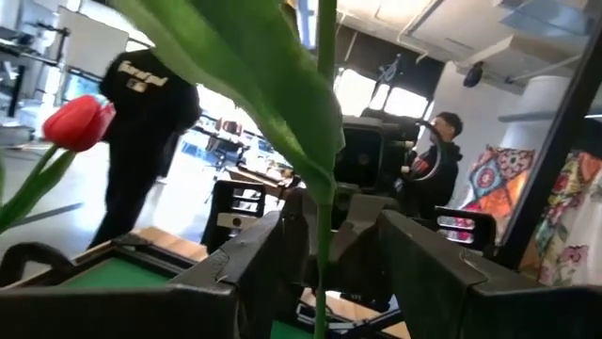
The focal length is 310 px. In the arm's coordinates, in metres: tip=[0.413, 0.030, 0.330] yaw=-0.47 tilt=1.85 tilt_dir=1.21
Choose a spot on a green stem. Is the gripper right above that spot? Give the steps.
Green stem: pixel (324, 208)
Going straight down, the gripper lands at: (330, 229)
Error right in the picture ≈ -0.006 m
Error up in the picture ≈ -0.009 m (as if seen from straight overhead; perspective puts the point's pixel above the landing spot)
Picture right, in the arm's axes = (cos(yaw), sin(yaw)) = (cos(-0.47), sin(-0.47)) = (0.892, -0.453)
Picture up, in the arm's axes = (-sin(yaw), cos(yaw)) = (0.453, 0.892)
Move = error right · picture right + error up · picture up = -0.006 · (0.892, -0.453) + (-0.009) · (0.453, 0.892) = (-0.009, -0.005) m
Target = tip + move = (0.413, 0.030) + (-0.009, -0.005) = (0.404, 0.025) m
Length of the move = √((-0.009)² + (-0.005)²) = 0.010 m
Lined up (within 0.02 m)? 0.010 < 0.02, so yes
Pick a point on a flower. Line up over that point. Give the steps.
Flower: pixel (73, 127)
Going straight down, the gripper lands at: (330, 229)
Error right in the picture ≈ -0.177 m
Error up in the picture ≈ 0.104 m
Picture right, in the arm's axes = (cos(yaw), sin(yaw)) = (cos(-0.47), sin(-0.47)) = (0.892, -0.453)
Picture up, in the arm's axes = (-sin(yaw), cos(yaw)) = (0.453, 0.892)
Move = error right · picture right + error up · picture up = -0.177 · (0.892, -0.453) + 0.104 · (0.453, 0.892) = (-0.111, 0.173) m
Target = tip + move = (0.413, 0.030) + (-0.111, 0.173) = (0.302, 0.203) m
Length of the move = √((-0.111)² + 0.173²) = 0.206 m
Lined up before moving (within 0.02 m)? 0.206 ≥ 0.02, so no
